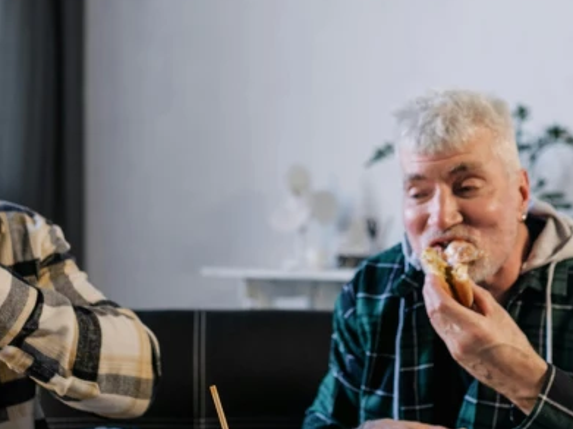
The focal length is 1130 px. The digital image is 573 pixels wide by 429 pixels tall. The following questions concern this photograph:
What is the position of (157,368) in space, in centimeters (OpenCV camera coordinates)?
(-22, 26, 193)

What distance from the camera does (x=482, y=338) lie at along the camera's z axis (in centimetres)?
164

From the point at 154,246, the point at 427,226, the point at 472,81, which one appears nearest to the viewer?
the point at 427,226

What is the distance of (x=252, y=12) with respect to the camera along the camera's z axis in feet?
16.7

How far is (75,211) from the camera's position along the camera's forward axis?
531 centimetres

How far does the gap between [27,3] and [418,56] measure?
1.79 metres

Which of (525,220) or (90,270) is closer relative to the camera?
(525,220)

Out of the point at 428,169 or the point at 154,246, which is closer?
the point at 428,169

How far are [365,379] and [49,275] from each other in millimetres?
604

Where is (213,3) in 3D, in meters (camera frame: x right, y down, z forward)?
(-0.34, -0.97, 5.20)

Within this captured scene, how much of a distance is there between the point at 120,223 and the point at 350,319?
3355 millimetres

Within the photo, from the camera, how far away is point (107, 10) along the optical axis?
5427mm

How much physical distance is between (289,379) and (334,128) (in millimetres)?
2581

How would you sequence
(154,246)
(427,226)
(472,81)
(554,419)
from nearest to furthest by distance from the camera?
(554,419) → (427,226) → (472,81) → (154,246)

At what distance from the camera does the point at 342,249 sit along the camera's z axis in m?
4.58

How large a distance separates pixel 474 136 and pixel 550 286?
0.28m

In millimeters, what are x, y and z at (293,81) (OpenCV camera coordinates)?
(31, -581, 4963)

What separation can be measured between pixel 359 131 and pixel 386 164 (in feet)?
0.69

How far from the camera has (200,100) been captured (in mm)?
5225

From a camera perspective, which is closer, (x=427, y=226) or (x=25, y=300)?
(x=25, y=300)

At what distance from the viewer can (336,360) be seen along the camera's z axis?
2.16 meters

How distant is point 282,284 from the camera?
4693 mm

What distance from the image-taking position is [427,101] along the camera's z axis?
2.02 metres
